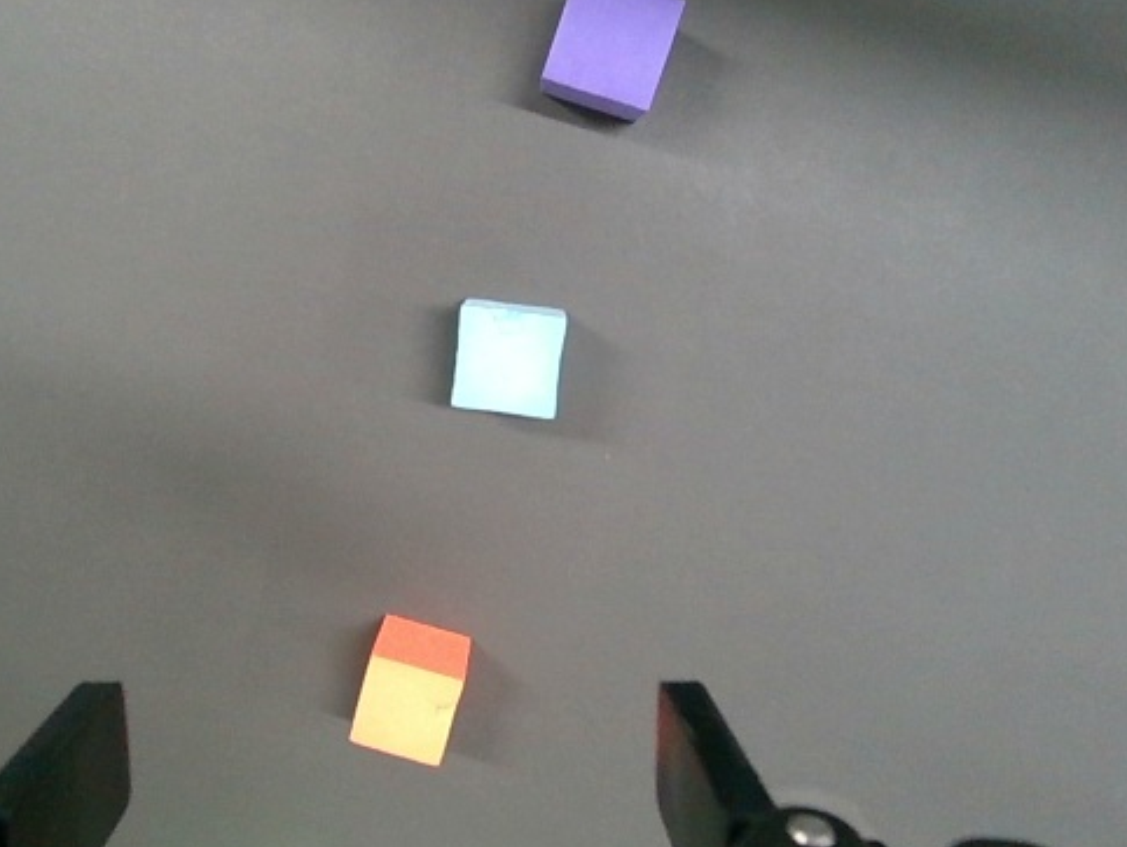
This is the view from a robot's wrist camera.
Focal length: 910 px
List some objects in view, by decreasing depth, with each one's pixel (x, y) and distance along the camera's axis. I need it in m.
- orange cube: [415, 682], 0.561 m
- light blue cube: [508, 356], 0.536 m

